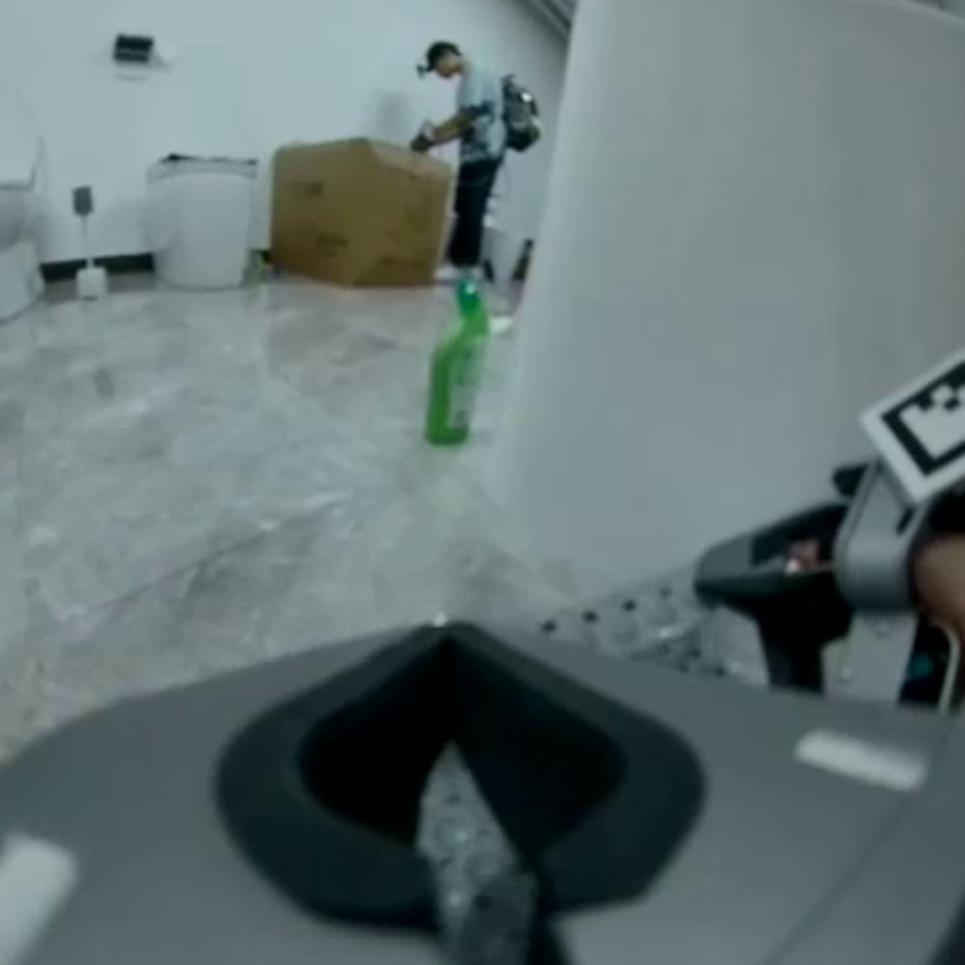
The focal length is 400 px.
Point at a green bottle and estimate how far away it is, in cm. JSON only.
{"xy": [458, 360], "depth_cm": 52.7}
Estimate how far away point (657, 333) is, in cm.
29.8
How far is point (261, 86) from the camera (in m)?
1.584
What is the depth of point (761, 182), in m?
0.214
